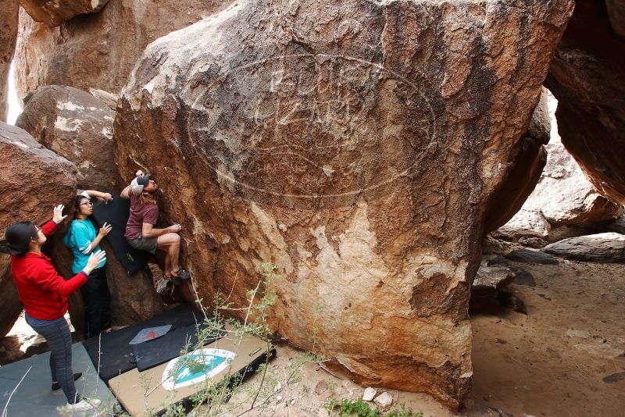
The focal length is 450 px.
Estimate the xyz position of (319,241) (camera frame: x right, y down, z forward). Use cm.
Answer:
(5, 21, 286)

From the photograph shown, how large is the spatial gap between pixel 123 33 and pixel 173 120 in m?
3.51

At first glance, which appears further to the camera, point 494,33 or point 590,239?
point 590,239

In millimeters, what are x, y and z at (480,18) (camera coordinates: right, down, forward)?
(868, -981, 2297)

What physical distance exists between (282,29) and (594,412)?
3.16 m

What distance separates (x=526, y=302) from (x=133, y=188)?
3.92 meters

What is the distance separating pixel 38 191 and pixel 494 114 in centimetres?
317

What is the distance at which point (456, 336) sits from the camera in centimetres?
267

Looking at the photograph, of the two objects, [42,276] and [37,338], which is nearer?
[42,276]

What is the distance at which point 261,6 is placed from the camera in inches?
116

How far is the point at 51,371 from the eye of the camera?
119 inches

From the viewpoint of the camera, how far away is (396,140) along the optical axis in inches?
101

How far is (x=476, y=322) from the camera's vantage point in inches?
165

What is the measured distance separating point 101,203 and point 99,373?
1417 mm

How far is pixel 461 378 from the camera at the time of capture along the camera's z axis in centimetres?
269

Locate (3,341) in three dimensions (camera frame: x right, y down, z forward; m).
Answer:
(-3.08, 1.33, 4.44)

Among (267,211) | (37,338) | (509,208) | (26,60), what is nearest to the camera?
(267,211)

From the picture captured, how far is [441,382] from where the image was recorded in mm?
2738

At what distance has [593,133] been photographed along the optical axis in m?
4.66

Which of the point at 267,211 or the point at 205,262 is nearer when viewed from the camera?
the point at 267,211

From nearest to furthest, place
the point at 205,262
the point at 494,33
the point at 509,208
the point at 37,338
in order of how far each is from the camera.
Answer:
the point at 494,33
the point at 205,262
the point at 37,338
the point at 509,208

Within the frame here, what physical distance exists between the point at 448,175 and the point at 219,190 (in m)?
1.59

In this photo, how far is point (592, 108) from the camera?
425 centimetres
